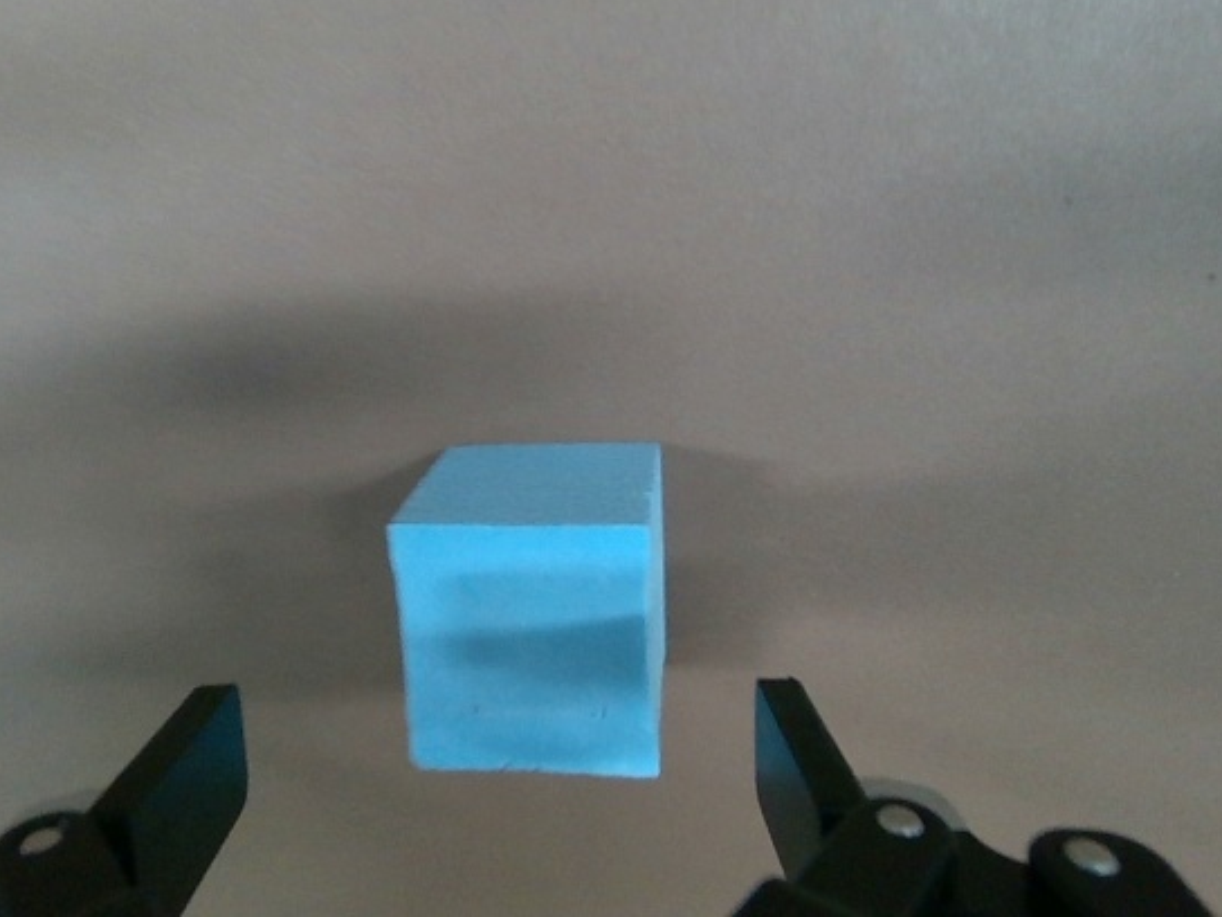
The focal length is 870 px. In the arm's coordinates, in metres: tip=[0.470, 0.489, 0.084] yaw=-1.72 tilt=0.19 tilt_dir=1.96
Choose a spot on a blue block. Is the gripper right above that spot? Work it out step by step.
Blue block: pixel (531, 612)
Spot straight below the gripper: (515, 660)
Gap right in the picture ≈ 0.003 m
Gap up in the picture ≈ 0.011 m
Picture right, in the arm's axes = (cos(yaw), sin(yaw)) = (cos(-1.72), sin(-1.72)) = (-0.149, -0.989)
Picture up, in the arm's axes = (-sin(yaw), cos(yaw)) = (0.989, -0.149)
Move = gap right × picture right + gap up × picture up = 0.003 × (-0.149, -0.989) + 0.011 × (0.989, -0.149) = (0.010, -0.005) m
Goal = tip + move = (0.470, 0.489) + (0.010, -0.005) = (0.480, 0.484) m
Length of the move = √(0.010² + (-0.005)²) = 0.011 m
Lined up (within 0.02 m)? 0.011 < 0.02, so yes
